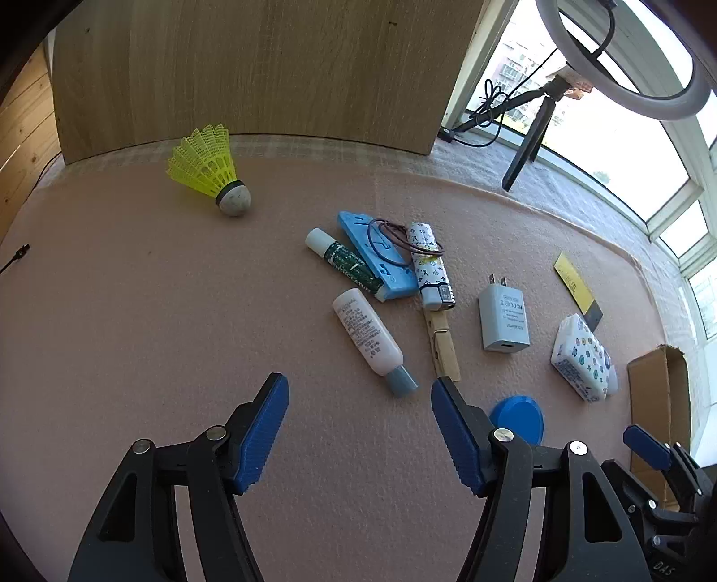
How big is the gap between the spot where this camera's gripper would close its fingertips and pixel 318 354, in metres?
0.055

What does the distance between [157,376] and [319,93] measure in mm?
316

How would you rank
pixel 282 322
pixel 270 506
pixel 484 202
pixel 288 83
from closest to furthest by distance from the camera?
pixel 270 506 < pixel 282 322 < pixel 288 83 < pixel 484 202

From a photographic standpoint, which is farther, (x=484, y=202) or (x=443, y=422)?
(x=484, y=202)

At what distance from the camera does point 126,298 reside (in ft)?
0.529

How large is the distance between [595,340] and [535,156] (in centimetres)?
40.4

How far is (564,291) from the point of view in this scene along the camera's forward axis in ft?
0.868

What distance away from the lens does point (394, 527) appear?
0.135 meters

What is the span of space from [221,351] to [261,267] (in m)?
0.070

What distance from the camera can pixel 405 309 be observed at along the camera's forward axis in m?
0.207

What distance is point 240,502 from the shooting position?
0.410 ft

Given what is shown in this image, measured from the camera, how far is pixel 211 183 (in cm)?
19.1

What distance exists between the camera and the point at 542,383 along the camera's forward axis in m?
0.204

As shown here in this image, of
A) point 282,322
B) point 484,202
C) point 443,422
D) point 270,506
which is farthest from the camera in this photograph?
point 484,202

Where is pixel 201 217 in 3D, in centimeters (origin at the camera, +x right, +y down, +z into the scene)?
(-13.9, -7.6, 20.7)

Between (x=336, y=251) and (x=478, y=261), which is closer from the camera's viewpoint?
(x=336, y=251)

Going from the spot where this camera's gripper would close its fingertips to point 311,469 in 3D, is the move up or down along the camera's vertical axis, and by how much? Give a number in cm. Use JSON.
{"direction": "down", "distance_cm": 6.6}

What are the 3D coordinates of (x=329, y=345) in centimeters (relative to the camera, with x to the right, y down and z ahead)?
(-2.0, 2.8, 18.3)

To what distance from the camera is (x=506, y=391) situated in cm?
19.3

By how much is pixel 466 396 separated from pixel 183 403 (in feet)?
0.648

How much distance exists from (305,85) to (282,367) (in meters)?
0.292

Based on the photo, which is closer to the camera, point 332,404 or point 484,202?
point 332,404

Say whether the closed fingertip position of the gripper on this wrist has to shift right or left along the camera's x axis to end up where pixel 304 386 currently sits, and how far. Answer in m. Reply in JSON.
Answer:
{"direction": "left", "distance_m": 0.034}

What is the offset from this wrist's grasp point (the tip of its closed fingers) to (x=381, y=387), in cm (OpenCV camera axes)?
(1.5, 2.1, 4.6)

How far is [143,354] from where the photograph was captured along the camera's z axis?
0.149m

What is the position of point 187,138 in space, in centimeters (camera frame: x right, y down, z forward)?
(-14.3, -13.8, 16.7)

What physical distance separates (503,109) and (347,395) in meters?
0.447
